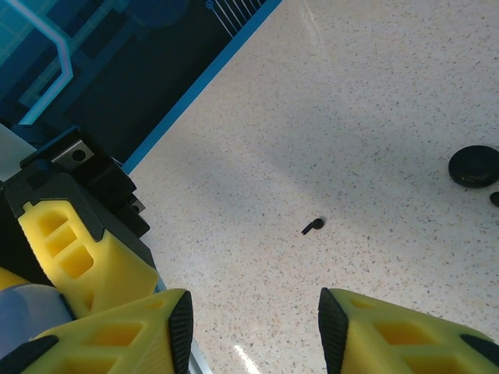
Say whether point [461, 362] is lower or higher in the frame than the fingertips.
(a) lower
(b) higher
a
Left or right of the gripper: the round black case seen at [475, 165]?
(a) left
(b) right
b
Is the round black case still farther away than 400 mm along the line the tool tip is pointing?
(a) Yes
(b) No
b
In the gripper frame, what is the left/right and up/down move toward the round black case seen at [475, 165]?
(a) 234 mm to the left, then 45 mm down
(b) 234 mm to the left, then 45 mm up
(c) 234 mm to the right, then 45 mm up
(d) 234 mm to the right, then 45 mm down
d
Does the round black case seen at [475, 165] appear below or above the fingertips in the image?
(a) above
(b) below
a
